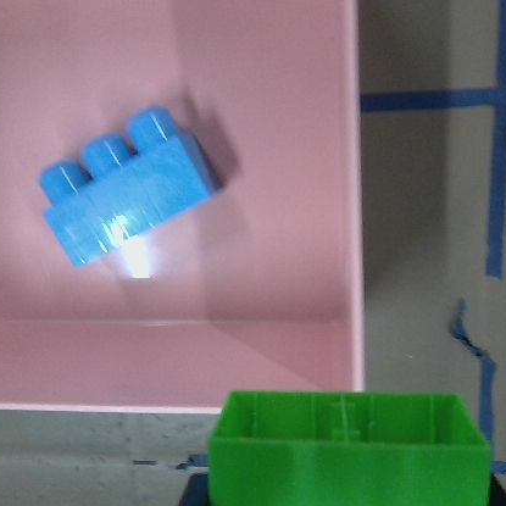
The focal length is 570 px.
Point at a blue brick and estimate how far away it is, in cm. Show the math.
Location: (133, 192)
Opposite edges: (48, 224), (197, 143)
Apparent size = √((197 − 48)² + (224 − 143)²) = 170 px
Actual size ≈ 9.7 cm
Depth = focal length × actual size ÷ apparent size = 570 × 9.7 ÷ 170 = 32.5 cm
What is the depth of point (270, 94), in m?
0.326
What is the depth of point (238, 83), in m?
0.326
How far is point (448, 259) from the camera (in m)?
0.346
